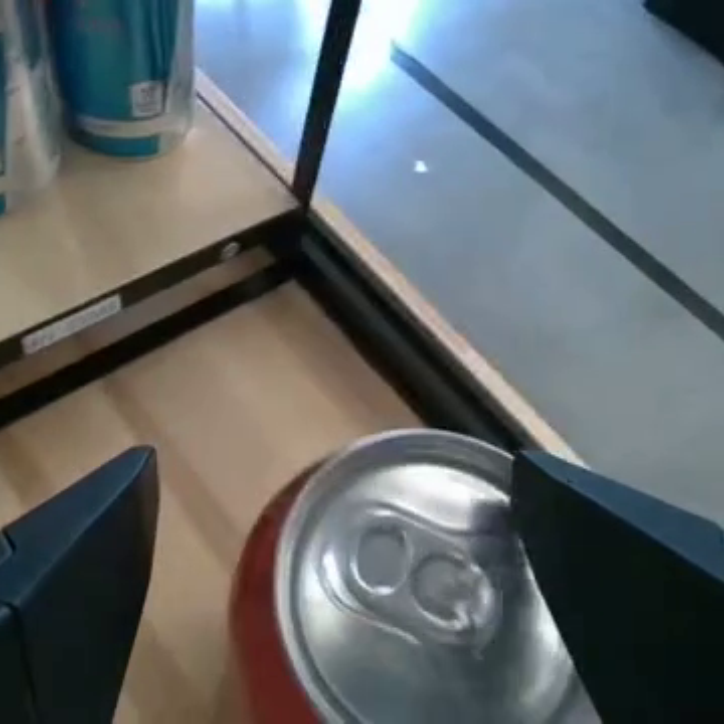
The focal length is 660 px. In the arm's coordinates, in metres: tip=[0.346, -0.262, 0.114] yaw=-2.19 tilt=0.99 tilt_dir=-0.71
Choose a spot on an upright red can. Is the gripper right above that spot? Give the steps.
Upright red can: at (409, 574)
Where the gripper would land: (345, 494)
Error right in the image ≈ 0.011 m
Error up in the image ≈ -0.013 m
Image right, in the arm's axes = (cos(yaw), sin(yaw)) = (cos(-2.19), sin(-2.19)) = (-0.580, -0.814)
Image up, in the arm's axes = (-sin(yaw), cos(yaw)) = (0.814, -0.580)
Move = error right · image right + error up · image up = 0.011 · (-0.580, -0.814) + (-0.013) · (0.814, -0.580) = (-0.017, -0.001) m
Goal = tip + move = (0.346, -0.262) + (-0.017, -0.001) = (0.329, -0.263) m
Length of the move = √((-0.017)² + (-0.001)²) = 0.017 m
Lined up (within 0.02 m)? 0.017 < 0.02, so yes
